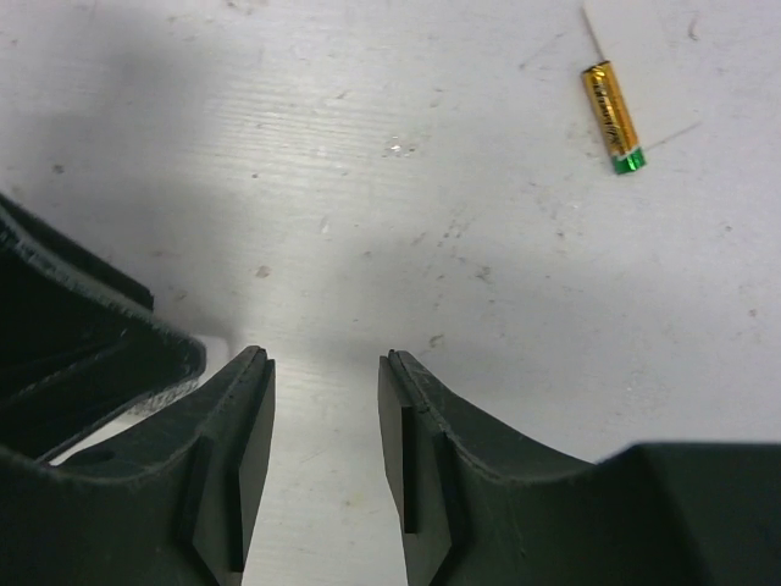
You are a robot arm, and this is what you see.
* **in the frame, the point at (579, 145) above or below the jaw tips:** above
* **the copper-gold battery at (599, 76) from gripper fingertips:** 15.3 cm
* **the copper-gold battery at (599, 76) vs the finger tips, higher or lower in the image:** higher
